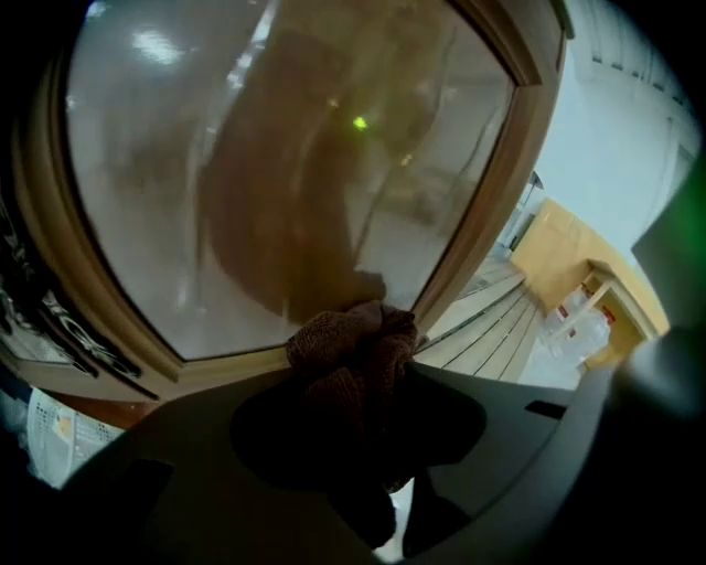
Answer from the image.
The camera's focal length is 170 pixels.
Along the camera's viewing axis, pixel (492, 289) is 0.784 meters out.
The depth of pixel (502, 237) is 1.405 meters.
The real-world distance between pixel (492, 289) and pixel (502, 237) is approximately 1.130 meters.
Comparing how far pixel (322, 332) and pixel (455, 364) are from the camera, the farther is pixel (455, 364).
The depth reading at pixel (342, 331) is 0.082 meters.
